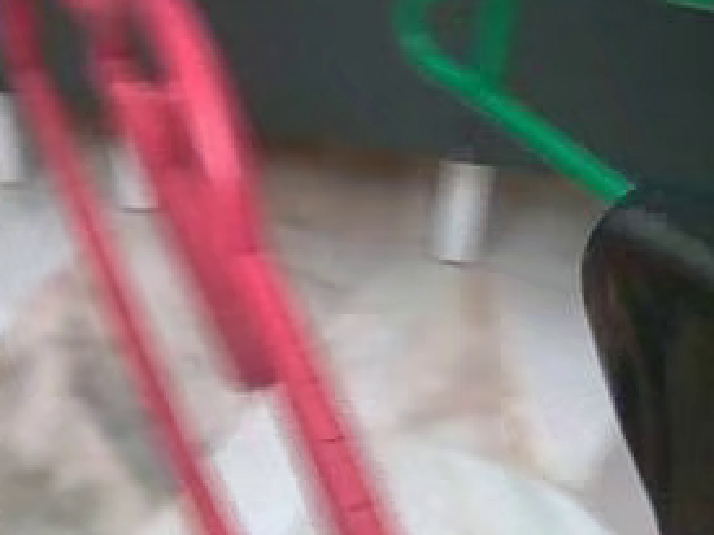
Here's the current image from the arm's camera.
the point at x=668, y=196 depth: 99 millimetres
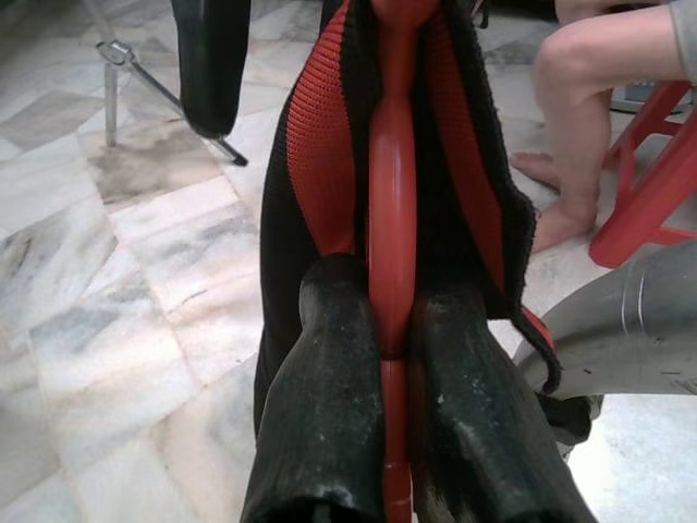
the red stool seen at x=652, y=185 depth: 768 millimetres
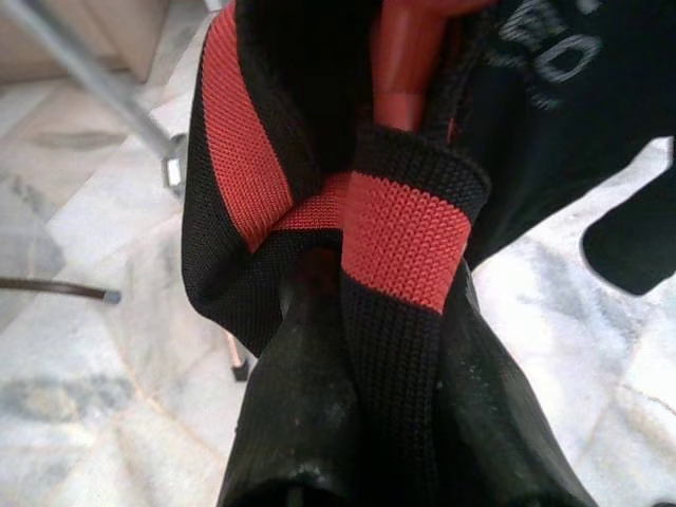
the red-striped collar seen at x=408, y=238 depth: 55 millimetres
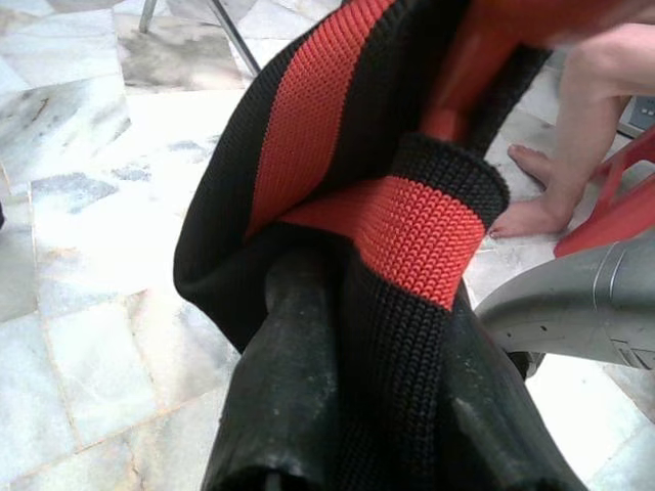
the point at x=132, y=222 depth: 884 millimetres
